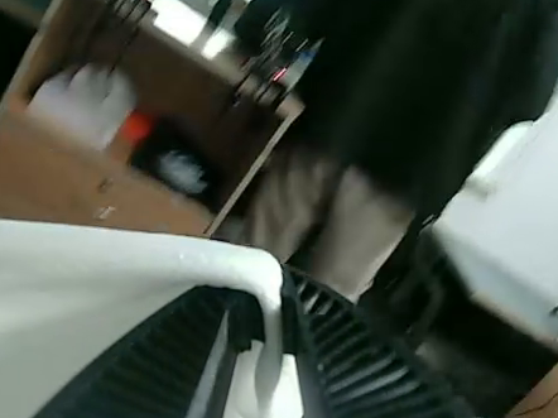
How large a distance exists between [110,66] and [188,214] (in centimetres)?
46.6

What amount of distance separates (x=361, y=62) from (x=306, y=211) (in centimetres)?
39.0

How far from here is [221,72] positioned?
1.44 m

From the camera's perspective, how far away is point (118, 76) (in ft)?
5.06

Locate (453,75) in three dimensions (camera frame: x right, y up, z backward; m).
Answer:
(0.378, 0.289, -1.210)

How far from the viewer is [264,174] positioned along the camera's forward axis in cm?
145.9

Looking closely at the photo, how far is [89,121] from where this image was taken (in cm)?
154.9

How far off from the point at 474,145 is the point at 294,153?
420 mm

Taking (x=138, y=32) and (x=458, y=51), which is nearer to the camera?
(x=458, y=51)

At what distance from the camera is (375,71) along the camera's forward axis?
1245 millimetres

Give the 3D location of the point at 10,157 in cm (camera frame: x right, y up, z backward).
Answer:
(-67.5, 13.1, -146.9)

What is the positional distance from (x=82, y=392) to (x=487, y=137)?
1.31m

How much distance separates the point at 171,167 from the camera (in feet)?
5.09

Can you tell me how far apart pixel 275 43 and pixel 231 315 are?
137.8 centimetres

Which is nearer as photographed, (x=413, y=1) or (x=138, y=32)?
(x=413, y=1)

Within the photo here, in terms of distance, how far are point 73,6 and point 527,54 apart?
107.9 centimetres

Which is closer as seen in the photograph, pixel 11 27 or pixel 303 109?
pixel 303 109

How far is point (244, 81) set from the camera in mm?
1447

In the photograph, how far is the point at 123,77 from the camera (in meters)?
1.57

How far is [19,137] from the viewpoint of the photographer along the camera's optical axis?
1447 millimetres

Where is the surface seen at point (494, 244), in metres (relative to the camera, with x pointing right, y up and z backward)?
(1.003, -0.165, -2.621)

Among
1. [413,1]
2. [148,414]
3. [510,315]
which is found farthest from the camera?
[510,315]

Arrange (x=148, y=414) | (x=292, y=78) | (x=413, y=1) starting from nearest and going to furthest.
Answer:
(x=148, y=414), (x=413, y=1), (x=292, y=78)
